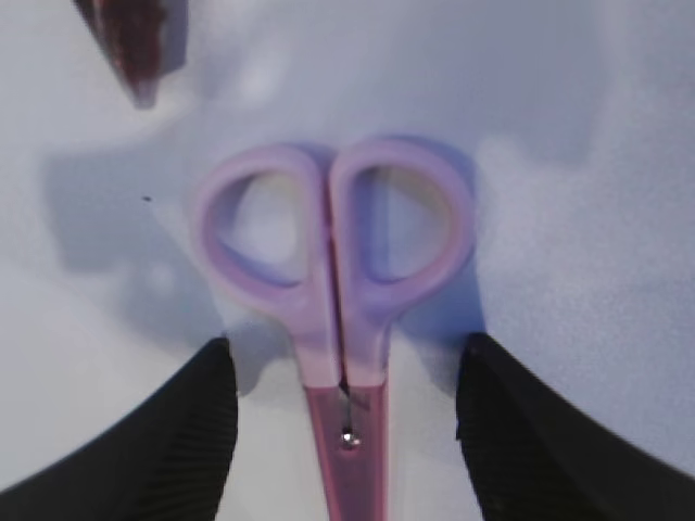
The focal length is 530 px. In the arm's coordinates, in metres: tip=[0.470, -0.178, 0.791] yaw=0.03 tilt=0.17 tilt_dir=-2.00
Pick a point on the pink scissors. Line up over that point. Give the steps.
Pink scissors: at (339, 312)
Where the gripper would land: (344, 351)
Gap right in the picture ≈ -0.002 m
Gap up in the picture ≈ 0.014 m
Picture right, in the arm's axes = (cos(yaw), sin(yaw)) = (cos(0.03), sin(0.03)) = (1.000, 0.030)
Picture up, in the arm's axes = (-sin(yaw), cos(yaw)) = (-0.030, 1.000)
Move = gap right · picture right + gap up · picture up = -0.002 · (1.000, 0.030) + 0.014 · (-0.030, 1.000) = (-0.002, 0.014) m
Target = tip + move = (0.470, -0.178) + (-0.002, 0.014) = (0.468, -0.164) m
Distance to move = √((-0.002)² + 0.014²) = 0.014 m
Already lined up (within 0.02 m)? 0.014 < 0.02, so yes
